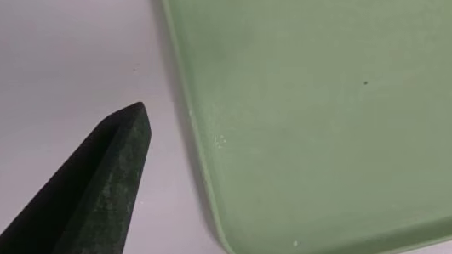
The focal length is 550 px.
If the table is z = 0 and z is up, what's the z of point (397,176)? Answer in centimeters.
0.0

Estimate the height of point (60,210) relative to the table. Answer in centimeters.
18.3

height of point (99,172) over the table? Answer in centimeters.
17.4

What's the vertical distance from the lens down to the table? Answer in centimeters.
27.5

